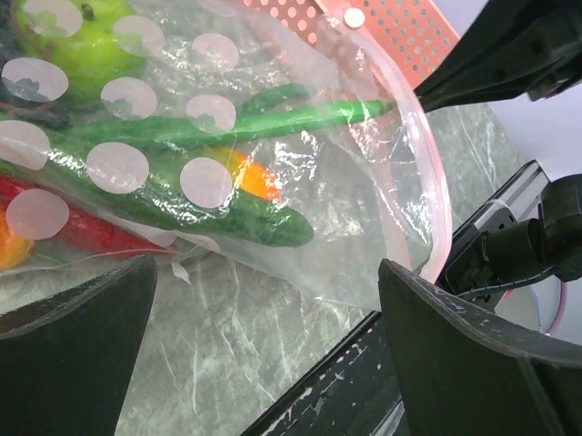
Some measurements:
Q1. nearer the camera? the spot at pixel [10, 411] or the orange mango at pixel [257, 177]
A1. The spot at pixel [10, 411]

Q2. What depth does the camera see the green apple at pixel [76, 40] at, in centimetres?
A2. 20.2 centimeters

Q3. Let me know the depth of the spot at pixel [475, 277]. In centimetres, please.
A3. 42.4 centimeters

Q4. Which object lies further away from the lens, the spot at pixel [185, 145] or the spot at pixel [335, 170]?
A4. The spot at pixel [335, 170]

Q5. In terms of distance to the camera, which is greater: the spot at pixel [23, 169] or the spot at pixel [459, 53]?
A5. The spot at pixel [459, 53]

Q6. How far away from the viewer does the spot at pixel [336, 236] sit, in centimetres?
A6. 25.3 centimeters

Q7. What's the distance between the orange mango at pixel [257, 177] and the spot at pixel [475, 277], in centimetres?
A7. 30.8 centimeters

